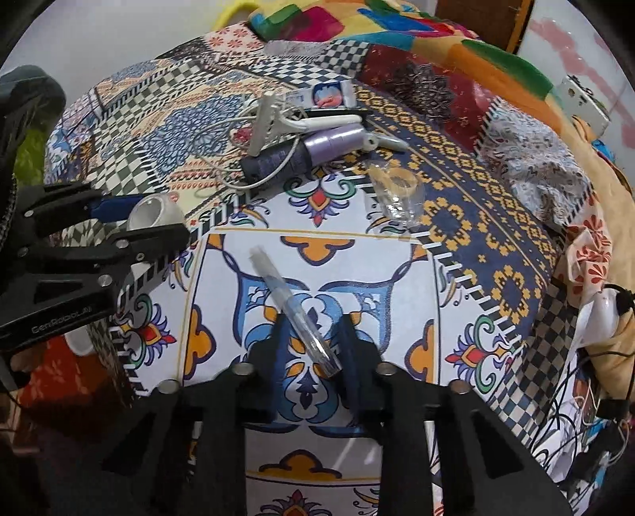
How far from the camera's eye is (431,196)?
0.518 ft

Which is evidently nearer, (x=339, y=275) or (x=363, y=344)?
(x=363, y=344)

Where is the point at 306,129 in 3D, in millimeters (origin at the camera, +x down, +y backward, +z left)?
(-82, -136, 2)

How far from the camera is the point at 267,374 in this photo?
76 millimetres

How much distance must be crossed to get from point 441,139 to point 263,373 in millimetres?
232

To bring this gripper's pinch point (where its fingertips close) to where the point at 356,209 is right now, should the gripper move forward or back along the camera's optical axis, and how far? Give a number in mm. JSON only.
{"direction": "forward", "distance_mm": 25}

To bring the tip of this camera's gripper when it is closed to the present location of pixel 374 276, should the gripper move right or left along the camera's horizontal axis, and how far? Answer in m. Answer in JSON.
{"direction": "right", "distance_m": 0.035}

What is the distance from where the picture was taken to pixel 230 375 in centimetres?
7.3

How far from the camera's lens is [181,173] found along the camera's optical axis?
6.81 inches

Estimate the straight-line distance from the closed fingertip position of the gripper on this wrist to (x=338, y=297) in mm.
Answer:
23

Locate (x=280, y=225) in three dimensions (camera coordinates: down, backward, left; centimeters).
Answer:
(-2.3, -15.0, 1.8)

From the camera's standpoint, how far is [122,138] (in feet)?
0.705

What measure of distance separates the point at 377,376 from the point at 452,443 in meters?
0.035

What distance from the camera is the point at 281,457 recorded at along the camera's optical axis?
9.8cm

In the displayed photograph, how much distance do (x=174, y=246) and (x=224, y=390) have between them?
0.328ft

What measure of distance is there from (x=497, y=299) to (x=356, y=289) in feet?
0.327

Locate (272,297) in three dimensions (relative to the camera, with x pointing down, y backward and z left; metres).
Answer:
(0.019, -0.133, 0.021)

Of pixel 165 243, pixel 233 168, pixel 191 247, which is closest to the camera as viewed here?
pixel 165 243

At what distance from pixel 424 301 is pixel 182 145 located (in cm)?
23.6

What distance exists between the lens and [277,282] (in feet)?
0.446

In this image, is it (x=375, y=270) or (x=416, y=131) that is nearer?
(x=375, y=270)

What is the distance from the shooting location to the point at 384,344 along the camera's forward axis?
12.1cm

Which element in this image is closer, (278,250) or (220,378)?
(220,378)

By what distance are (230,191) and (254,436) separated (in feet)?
0.511

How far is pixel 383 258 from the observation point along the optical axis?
0.140 meters

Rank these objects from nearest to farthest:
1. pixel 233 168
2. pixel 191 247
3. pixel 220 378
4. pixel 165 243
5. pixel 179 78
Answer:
pixel 220 378 → pixel 165 243 → pixel 191 247 → pixel 233 168 → pixel 179 78

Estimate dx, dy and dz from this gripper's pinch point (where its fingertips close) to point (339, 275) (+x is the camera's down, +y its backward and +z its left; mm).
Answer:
(-29, -8, -15)
